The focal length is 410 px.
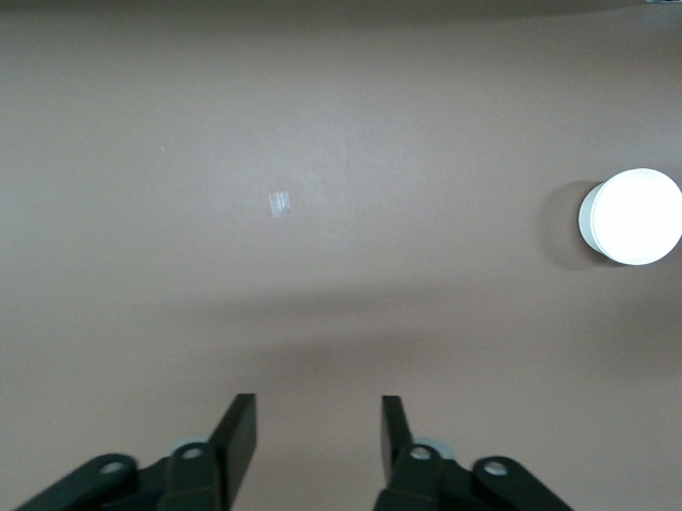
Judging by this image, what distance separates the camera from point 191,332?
538mm

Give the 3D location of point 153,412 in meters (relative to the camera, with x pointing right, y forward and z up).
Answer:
(-0.253, 0.544, -0.202)

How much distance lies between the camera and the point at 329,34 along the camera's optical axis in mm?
518

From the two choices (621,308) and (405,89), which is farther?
(621,308)

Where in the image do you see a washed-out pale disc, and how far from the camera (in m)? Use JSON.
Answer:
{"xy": [632, 217], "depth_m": 0.542}

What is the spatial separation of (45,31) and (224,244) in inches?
13.15

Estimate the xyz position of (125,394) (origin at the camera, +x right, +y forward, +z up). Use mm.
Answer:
(-289, 540, -177)

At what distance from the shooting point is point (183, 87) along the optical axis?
0.514 meters

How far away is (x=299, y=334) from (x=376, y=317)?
0.104m

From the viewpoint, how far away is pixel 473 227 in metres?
0.548

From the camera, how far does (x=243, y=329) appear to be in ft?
1.777

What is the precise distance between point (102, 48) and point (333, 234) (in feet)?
1.199

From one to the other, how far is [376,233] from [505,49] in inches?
11.47

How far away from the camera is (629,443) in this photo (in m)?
0.583

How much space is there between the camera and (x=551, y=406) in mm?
572

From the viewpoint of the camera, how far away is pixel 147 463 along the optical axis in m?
0.549
